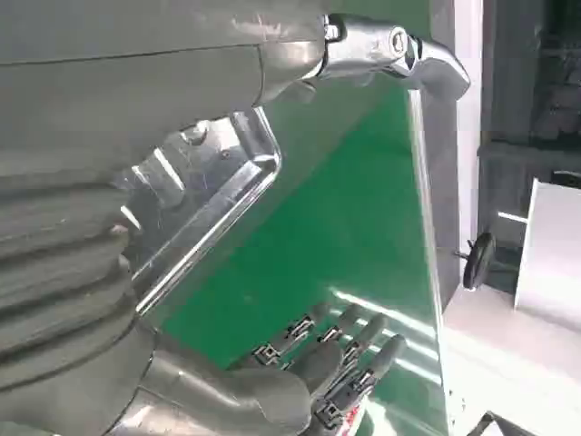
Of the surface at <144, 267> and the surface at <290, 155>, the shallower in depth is the surface at <144, 267>.
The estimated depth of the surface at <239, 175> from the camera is 315 millimeters.
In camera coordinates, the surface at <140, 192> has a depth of 264 millimeters.
